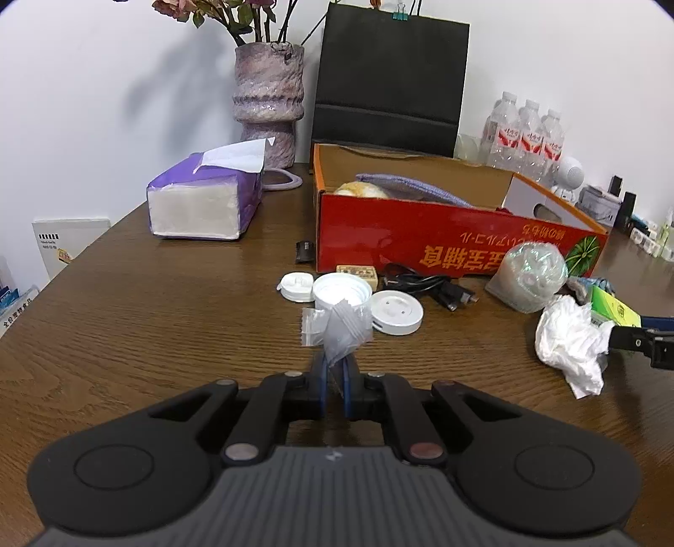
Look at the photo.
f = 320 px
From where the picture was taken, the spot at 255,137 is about 51.5 centimetres away.
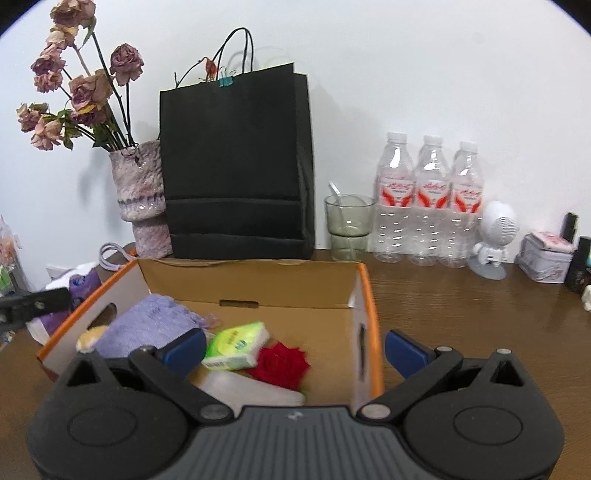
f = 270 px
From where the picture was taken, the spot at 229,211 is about 43.5 centimetres away.
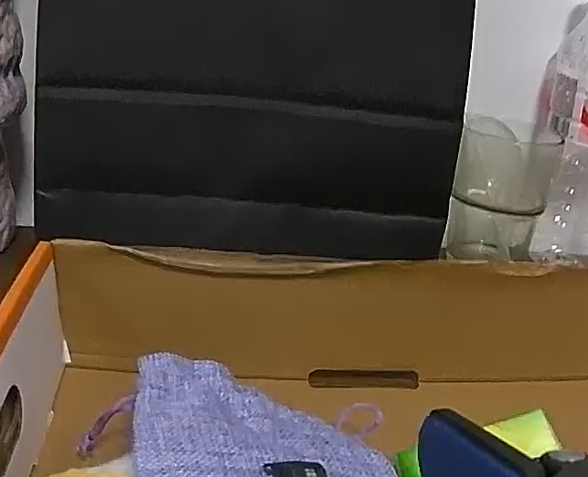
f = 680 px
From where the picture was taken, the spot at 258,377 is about 34.9 centimetres away.
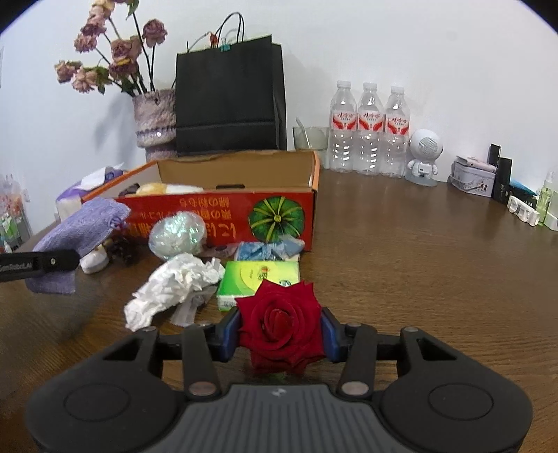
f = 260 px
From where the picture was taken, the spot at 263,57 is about 43.1 centimetres away.
